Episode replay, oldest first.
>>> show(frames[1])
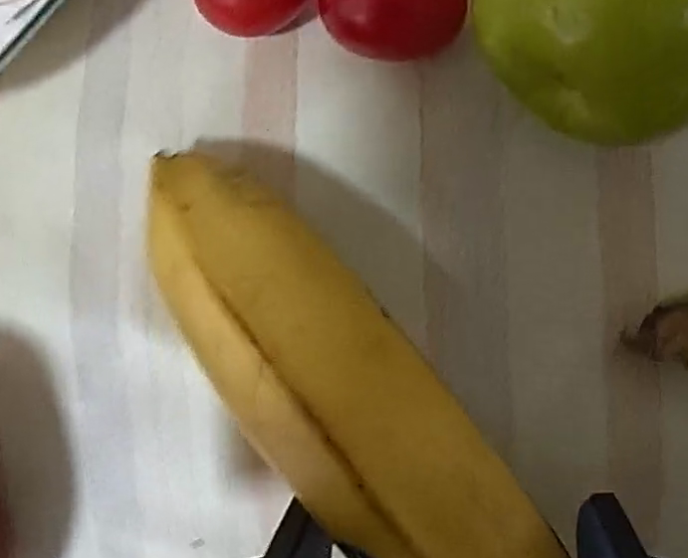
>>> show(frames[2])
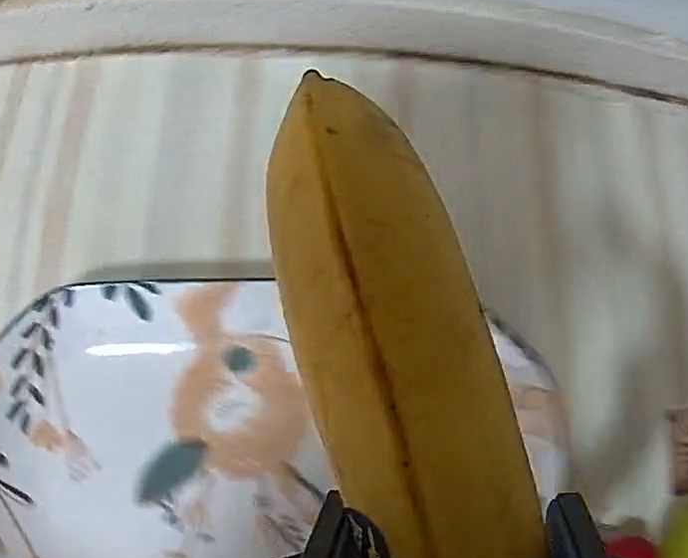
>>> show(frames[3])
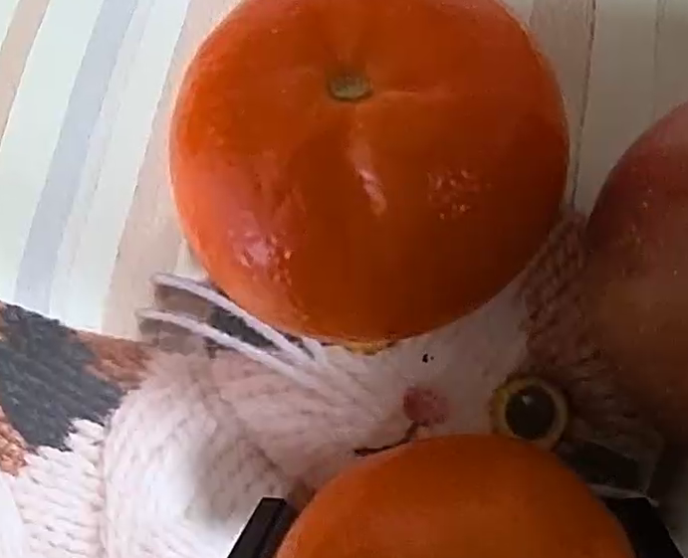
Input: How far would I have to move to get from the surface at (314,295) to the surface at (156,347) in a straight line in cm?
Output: 6.1 centimetres
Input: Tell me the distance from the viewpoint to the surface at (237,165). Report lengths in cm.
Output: 8.0 centimetres
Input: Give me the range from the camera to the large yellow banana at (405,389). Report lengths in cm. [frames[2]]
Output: 9.3 centimetres
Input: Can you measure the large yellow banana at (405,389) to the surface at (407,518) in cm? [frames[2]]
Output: 2.1 centimetres
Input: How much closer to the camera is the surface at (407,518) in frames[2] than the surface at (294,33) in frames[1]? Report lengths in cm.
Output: 2.9 centimetres
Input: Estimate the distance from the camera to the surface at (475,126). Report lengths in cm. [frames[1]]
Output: 11.5 centimetres
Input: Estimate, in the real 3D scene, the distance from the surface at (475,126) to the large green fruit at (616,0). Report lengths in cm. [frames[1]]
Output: 4.6 centimetres
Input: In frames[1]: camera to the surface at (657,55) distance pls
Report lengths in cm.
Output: 7.4 centimetres
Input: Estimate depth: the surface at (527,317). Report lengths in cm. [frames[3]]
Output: 11.8 centimetres
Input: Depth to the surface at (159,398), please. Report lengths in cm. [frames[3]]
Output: 12.8 centimetres
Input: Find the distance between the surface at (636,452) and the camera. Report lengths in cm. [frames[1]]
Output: 10.9 centimetres
